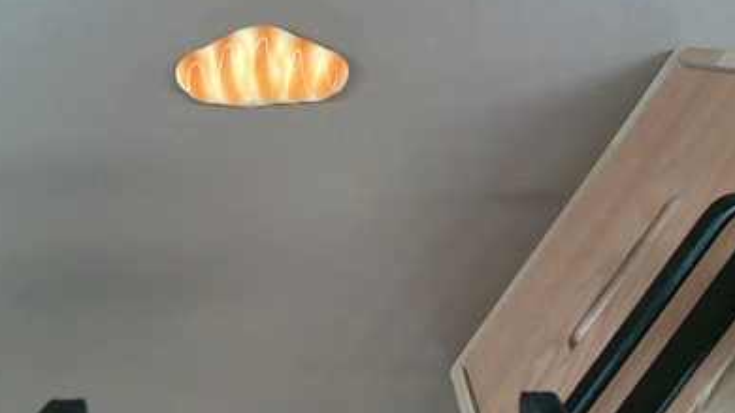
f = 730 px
Input: In the wrist cam view, is the small orange striped bread roll near (259, 66) up or down from where the gripper points, and by how much?
A. up: 40 mm B. down: 40 mm
Output: A
Input: How far is the small orange striped bread roll near (259, 66) from me, looking through this camera?
A. 182 mm B. 388 mm C. 566 mm D. 265 mm
Output: C
Input: Need the left-right offset of the small orange striped bread roll near (259, 66) wrt the fingertips.
A. left: 59 mm B. right: 59 mm
Output: A
